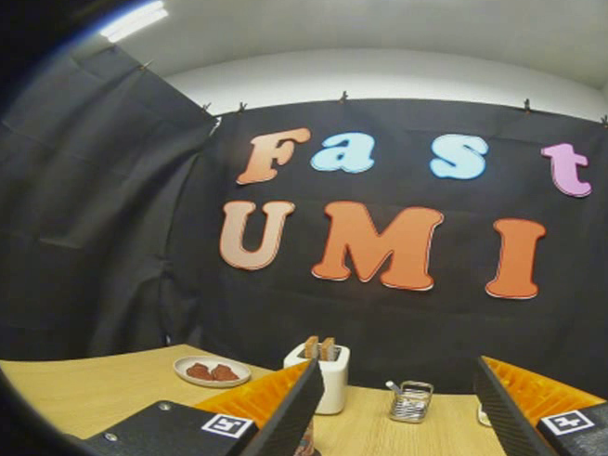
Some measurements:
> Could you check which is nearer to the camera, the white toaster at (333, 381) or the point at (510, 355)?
the white toaster at (333, 381)
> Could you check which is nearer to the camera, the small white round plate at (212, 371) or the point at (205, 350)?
the small white round plate at (212, 371)
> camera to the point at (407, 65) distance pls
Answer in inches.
63.4 in
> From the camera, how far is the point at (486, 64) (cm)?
150.2 cm
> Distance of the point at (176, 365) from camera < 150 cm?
yep
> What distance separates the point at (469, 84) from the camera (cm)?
147.1 cm
